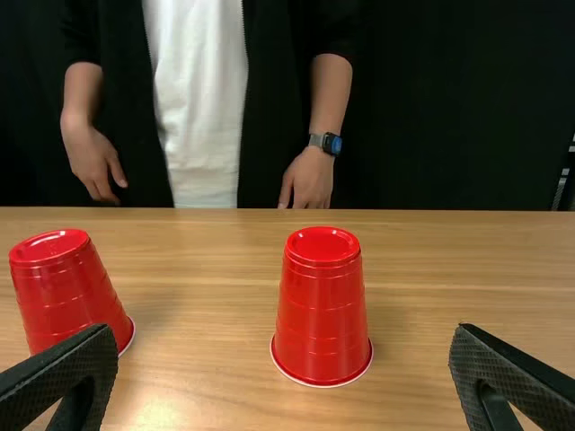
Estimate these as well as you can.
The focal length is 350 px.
Work out how far the point at (263,44) is from the camera's viewpoint. Use m. No need to be exact.
=> 0.56 m
distance from camera to the point at (221,384)? Use m. No need to be exact.
=> 0.30 m
What's the z-distance of the point at (481,241) from the camera? Use m. No need to be exact.
=> 0.51 m
Camera-to-point at (550,224) range? Use m. No need to be exact.
=> 0.55 m
depth of the point at (234,118)
Use m. No need to be exact.
=> 0.61 m
How far is the point at (539,233) from me, looking through this camera? Use m. No need to be exact.
=> 0.52 m
In this picture, how far from the camera is the point at (441,71)? Use m. No need to be exact.
=> 0.84 m
